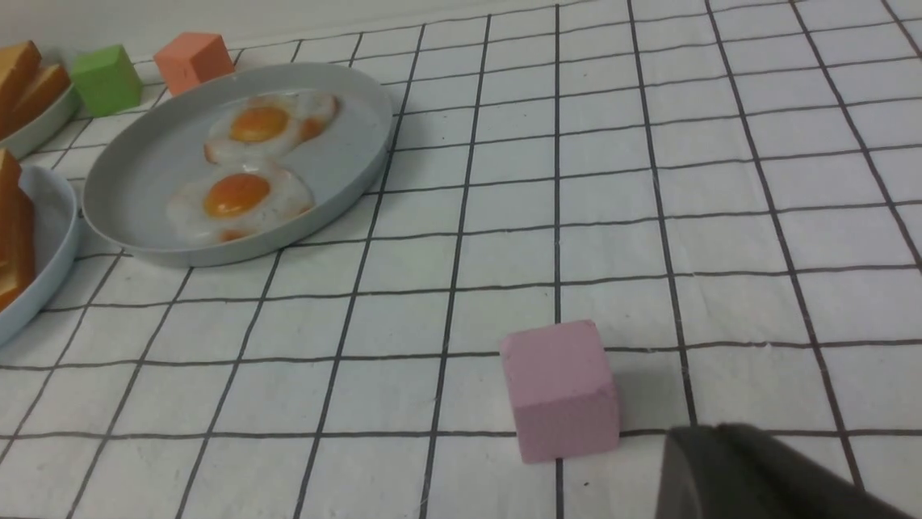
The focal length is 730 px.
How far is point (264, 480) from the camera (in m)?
0.285
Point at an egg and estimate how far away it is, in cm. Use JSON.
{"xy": [238, 203], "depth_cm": 40.9}
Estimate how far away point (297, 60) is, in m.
0.538
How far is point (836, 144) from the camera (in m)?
0.352
